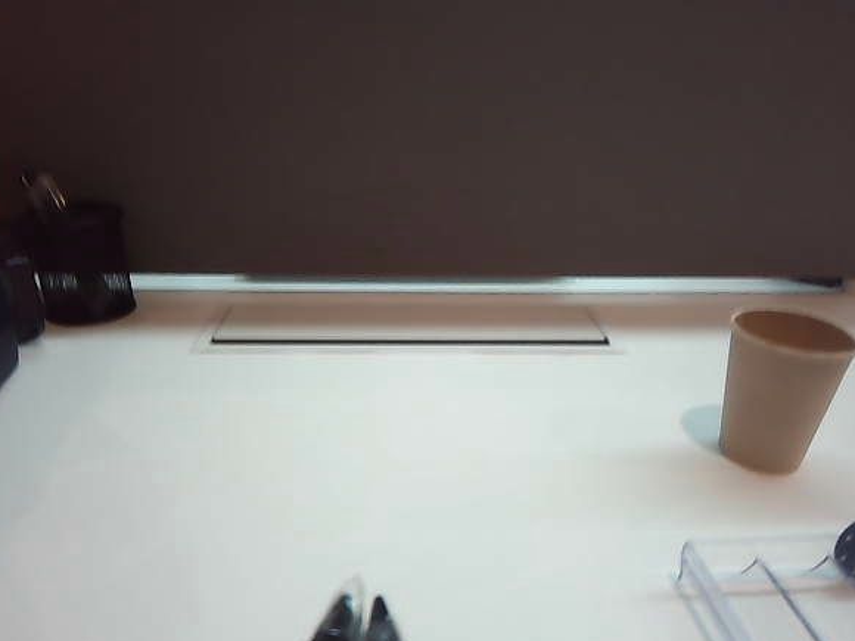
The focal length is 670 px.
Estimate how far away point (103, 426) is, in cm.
47.5
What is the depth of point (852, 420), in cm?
50.7
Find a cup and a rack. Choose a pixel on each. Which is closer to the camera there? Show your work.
Cup: pixel (789, 357), depth ≈ 39.8 cm
Rack: pixel (792, 629), depth ≈ 32.3 cm
Depths: 32.3 < 39.8
Answer: rack
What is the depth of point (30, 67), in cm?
60.2
